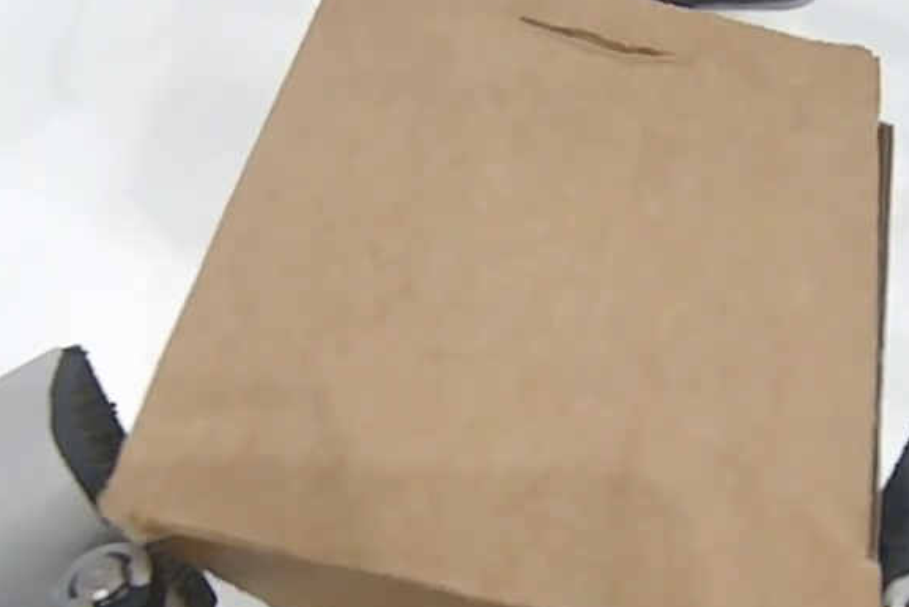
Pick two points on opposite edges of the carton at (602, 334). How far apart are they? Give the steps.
Physical span ≈ 8.4 cm
Endpoints: (215, 238), (878, 404)
Span in pixels = sqrt((878 - 215)^2 + (404 - 238)^2) = 683 px
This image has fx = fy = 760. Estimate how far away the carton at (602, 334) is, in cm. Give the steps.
Distance = focal length * physical span / span in pixels = 760 * 8.4 / 683 = 9.3 cm
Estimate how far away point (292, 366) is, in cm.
8.5
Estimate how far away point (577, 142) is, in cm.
10.2
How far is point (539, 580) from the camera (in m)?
0.077
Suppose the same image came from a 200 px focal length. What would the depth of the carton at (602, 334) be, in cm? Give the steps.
Distance = focal length * physical span / span in pixels = 200 * 8.4 / 683 = 2.5 cm
